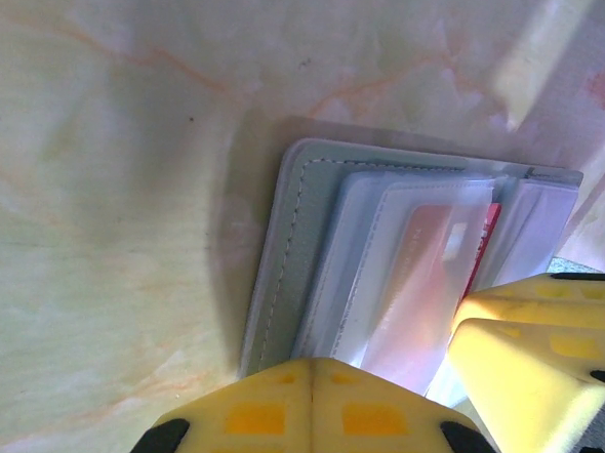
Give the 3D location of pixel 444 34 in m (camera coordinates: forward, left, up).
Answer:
(0.088, -0.031, 0.042)

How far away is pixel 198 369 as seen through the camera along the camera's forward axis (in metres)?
0.081

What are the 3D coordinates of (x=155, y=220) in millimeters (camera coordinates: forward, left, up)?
(63, 23, 1)

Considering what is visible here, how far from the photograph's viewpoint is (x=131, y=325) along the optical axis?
67 millimetres

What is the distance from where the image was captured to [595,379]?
0.085m

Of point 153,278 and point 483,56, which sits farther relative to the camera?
point 483,56

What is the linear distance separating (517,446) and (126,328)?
95mm

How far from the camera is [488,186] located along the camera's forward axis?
116 mm

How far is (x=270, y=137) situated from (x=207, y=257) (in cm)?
2.4

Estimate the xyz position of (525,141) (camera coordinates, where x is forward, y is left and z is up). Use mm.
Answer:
(134, -75, 28)

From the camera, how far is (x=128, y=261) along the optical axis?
0.206ft

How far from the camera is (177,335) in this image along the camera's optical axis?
74mm

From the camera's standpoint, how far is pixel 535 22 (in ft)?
0.358

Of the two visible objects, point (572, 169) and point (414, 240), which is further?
point (572, 169)

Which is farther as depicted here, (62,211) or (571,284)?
(571,284)

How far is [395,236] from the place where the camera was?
0.095 meters

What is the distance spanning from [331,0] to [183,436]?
0.242ft

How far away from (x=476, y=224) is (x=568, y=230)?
121 millimetres

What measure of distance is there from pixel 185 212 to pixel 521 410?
3.64 inches

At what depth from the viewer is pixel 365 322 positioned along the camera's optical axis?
0.100 metres

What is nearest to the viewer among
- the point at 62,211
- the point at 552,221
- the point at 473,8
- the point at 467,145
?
the point at 62,211

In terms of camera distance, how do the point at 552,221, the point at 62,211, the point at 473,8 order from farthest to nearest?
the point at 552,221
the point at 473,8
the point at 62,211
